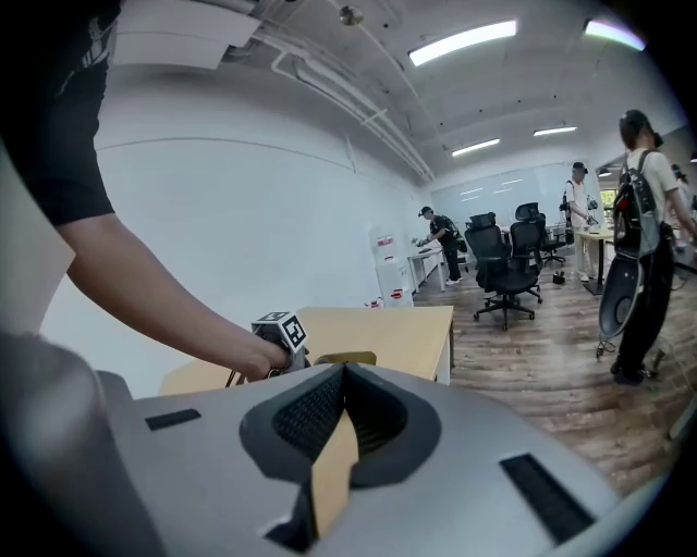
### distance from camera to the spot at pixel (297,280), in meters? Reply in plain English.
Measured from the camera, the spot at pixel (297,280) is 1.167 meters away.

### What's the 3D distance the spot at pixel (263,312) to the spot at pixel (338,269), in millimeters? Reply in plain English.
distance from the spot at pixel (263,312) to the spot at pixel (338,269) is roughly 753 millimeters

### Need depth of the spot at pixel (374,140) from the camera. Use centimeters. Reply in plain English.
The estimated depth of the spot at pixel (374,140) from the camera is 237.3 centimeters.

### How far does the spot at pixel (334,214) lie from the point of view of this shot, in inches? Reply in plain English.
The spot at pixel (334,214) sits 59.5 inches from the camera.

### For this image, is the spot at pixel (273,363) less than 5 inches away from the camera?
No

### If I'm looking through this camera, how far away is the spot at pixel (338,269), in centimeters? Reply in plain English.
Seen from the camera, the spot at pixel (338,269) lies at a depth of 148.3 centimeters.

